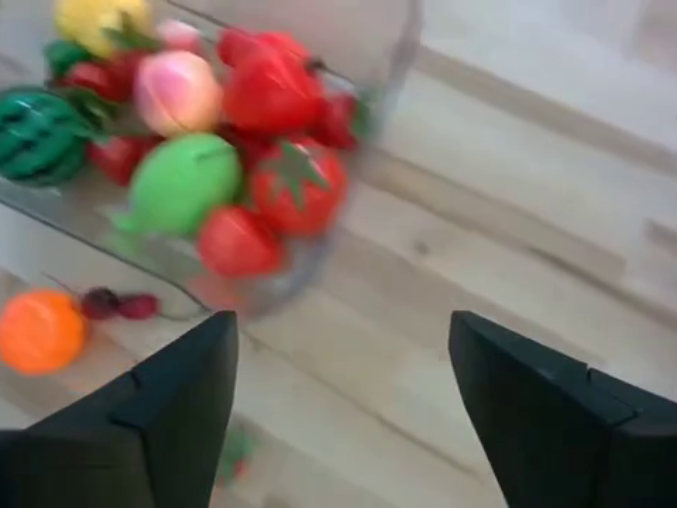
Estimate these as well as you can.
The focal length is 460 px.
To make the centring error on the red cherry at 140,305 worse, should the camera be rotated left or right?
right
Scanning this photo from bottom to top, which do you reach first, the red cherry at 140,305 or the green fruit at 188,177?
the red cherry
